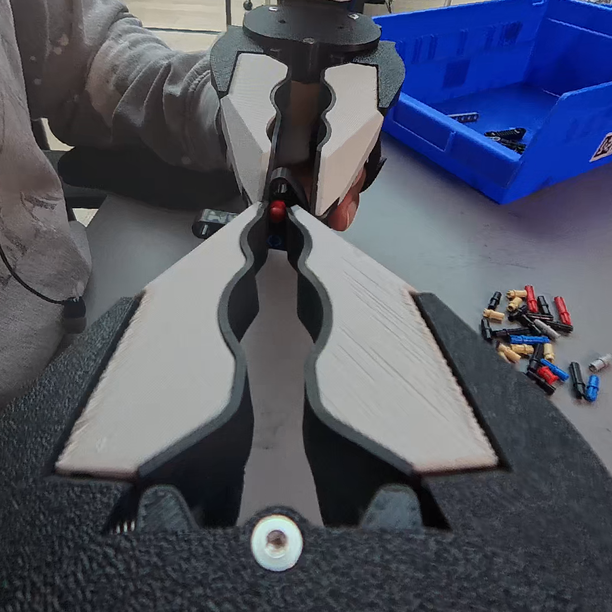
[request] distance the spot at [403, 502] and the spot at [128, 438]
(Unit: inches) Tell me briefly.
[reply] A string stretched from the spot at [403, 502] to the spot at [128, 438] would measure 1.6 inches.
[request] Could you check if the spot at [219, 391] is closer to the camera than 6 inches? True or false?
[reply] True
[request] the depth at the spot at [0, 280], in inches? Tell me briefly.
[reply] From the viewpoint of this photo, the spot at [0, 280] is 8.6 inches away.
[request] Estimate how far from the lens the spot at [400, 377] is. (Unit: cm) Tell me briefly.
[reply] The spot at [400, 377] is at a depth of 8.0 centimeters.
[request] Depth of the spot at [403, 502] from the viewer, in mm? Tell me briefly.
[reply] The distance between the lens and the spot at [403, 502] is 63 millimeters.
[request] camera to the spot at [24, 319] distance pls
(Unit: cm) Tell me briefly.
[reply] The camera sees the spot at [24, 319] at a depth of 23.1 centimeters.
